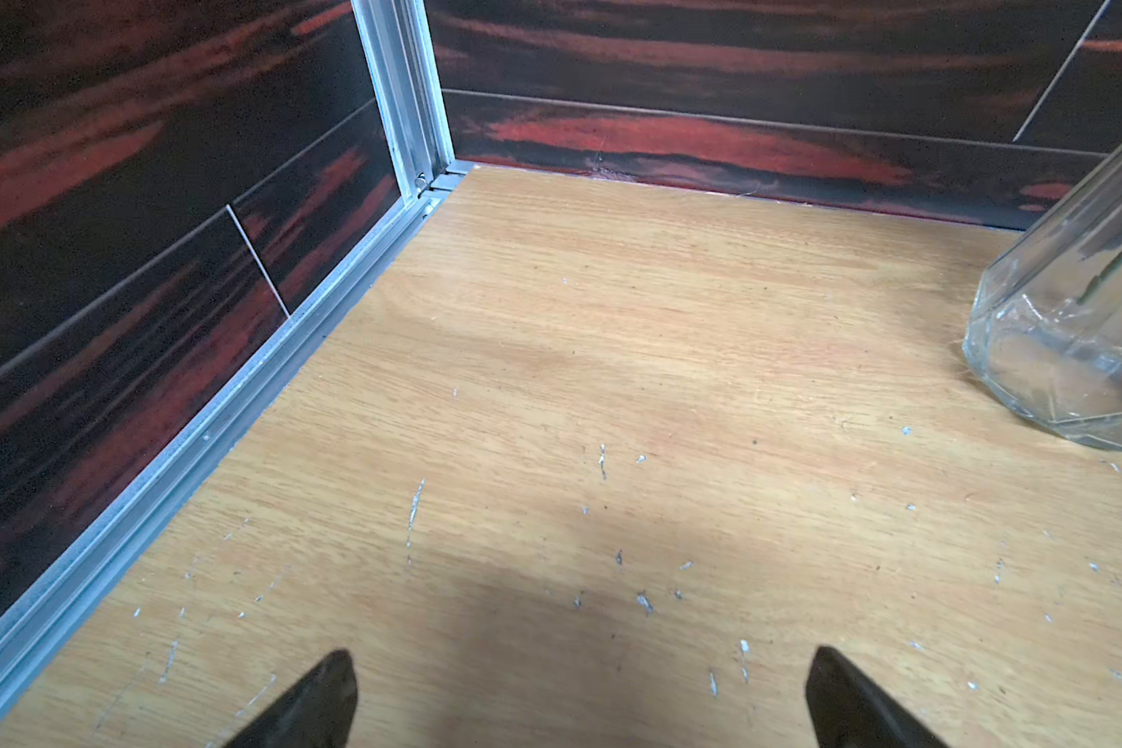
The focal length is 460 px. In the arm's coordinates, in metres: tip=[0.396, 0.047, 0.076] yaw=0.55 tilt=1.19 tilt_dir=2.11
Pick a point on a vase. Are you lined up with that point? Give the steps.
Vase: pixel (1102, 317)
Going straight down, the gripper lands at: (571, 729)
Error right in the image ~ 0.213 m
Error up in the image ~ 0.122 m
Image right, in the arm's axes = (cos(yaw), sin(yaw)) = (cos(0.55), sin(0.55)) = (0.853, 0.523)
Image up, in the arm's axes = (-sin(yaw), cos(yaw)) = (-0.523, 0.853)
Move = error right * image right + error up * image up = 0.213 * (0.853, 0.523) + 0.122 * (-0.523, 0.853) = (0.118, 0.215) m
Target = tip + move = (0.396, 0.047) + (0.118, 0.215) = (0.514, 0.262) m
Length of the move = sqrt(0.118**2 + 0.215**2) = 0.245 m
Lined up (within 0.02 m)? 0.245 >= 0.02, so no
